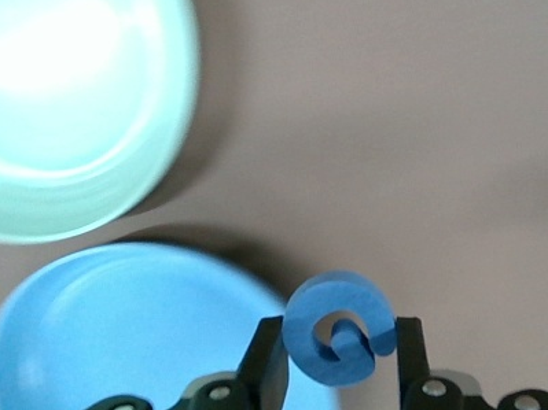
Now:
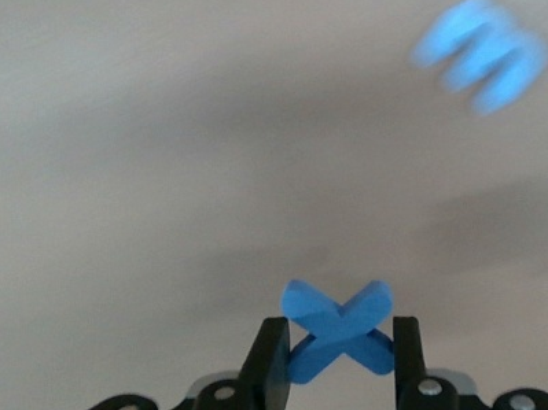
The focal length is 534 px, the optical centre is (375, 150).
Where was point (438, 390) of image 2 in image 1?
on the gripper
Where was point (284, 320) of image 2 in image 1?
on the gripper
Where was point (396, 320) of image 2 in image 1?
on the gripper
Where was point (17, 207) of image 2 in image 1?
out of view
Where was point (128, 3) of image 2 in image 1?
out of view
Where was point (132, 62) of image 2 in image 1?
out of view
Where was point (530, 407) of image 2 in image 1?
on the gripper
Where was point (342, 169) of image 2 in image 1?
out of view
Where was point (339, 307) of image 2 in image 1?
moved
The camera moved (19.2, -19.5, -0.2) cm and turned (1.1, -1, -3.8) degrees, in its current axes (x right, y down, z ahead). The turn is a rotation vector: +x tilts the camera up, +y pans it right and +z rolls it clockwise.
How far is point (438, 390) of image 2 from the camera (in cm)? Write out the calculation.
In image 1: it moves with the camera, so can't triangulate
Depth by eye ≈ 11.5 cm
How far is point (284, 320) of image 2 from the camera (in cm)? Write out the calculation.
In image 1: it moves with the camera, so can't triangulate
Depth by eye ≈ 15.5 cm
